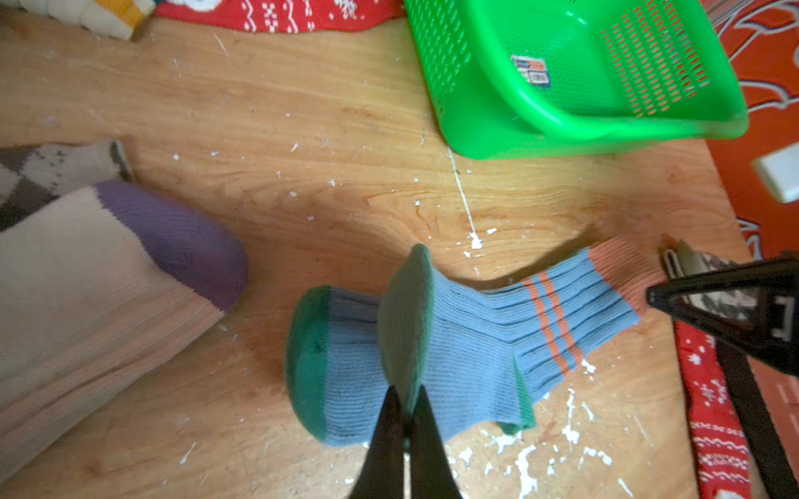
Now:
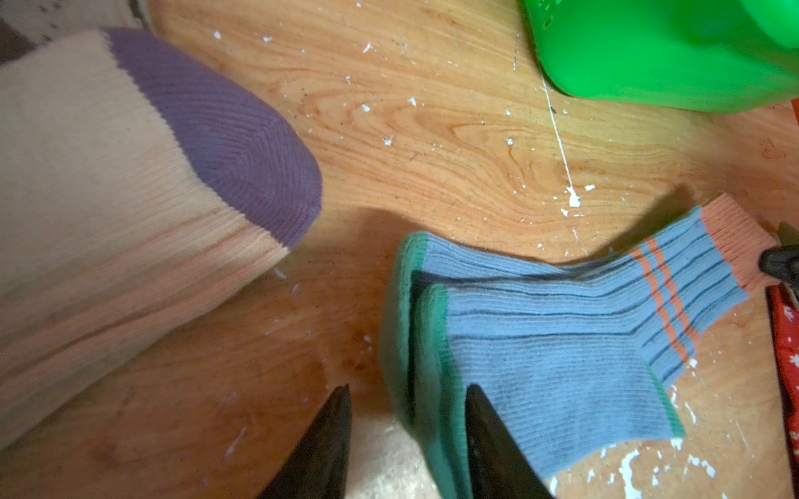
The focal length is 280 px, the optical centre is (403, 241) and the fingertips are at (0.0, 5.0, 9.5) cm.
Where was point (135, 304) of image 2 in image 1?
[114, 360]
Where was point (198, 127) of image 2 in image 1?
[157, 236]
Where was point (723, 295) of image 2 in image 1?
[612, 320]
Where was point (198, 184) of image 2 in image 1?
[159, 272]
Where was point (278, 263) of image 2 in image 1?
[219, 321]
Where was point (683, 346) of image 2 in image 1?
[564, 360]
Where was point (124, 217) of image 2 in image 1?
[107, 301]
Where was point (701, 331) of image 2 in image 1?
[585, 348]
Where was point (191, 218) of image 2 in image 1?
[154, 296]
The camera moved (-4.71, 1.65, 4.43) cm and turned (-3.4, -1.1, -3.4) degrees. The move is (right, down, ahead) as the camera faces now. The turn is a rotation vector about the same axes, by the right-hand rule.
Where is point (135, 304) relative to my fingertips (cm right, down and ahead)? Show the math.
In image 1: (114, 360)
Lens distortion: small, but non-square pixels can throw off triangulation
Depth by eye ≈ 8.3 cm
Right of the camera ≈ -8.0 cm
Down from the camera ≈ 1.7 cm
From the fingertips = (right, down, depth) - fingertips = (-8.0, 1.7, 8.3) - (0.0, 5.0, 9.5) = (-8.0, -3.3, -1.2) cm
Between the fingers? no
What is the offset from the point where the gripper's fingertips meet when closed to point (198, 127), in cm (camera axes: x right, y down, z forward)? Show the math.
In image 1: (157, 236)
Lens distortion: small, but non-square pixels can throw off triangulation
Depth by eye ≈ 8.8 cm
Right of the camera ≈ -6.4 cm
Down from the camera ≈ -3.3 cm
From the fingertips = (right, down, depth) - fingertips = (-6.4, -3.3, 8.8) - (0.0, 5.0, 9.5) = (-6.4, -8.3, -0.7) cm
Between the fingers? no
